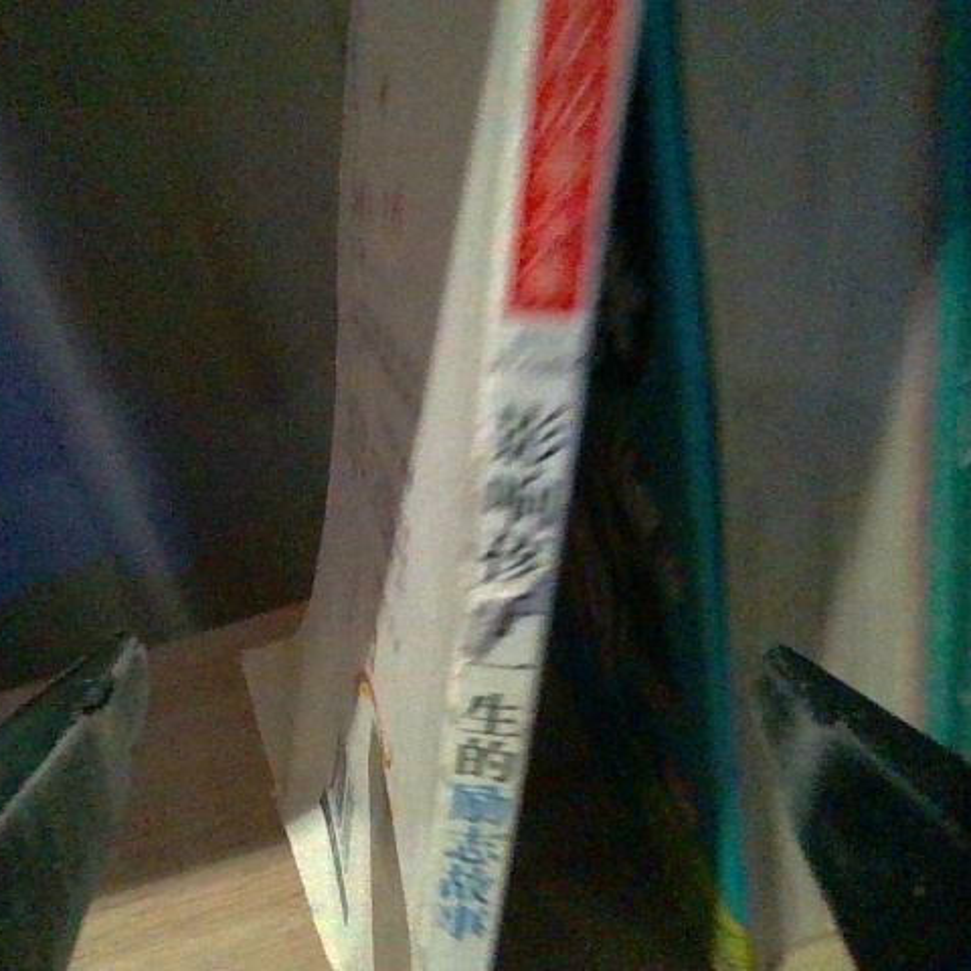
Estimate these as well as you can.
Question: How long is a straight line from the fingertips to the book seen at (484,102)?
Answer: 0.064m

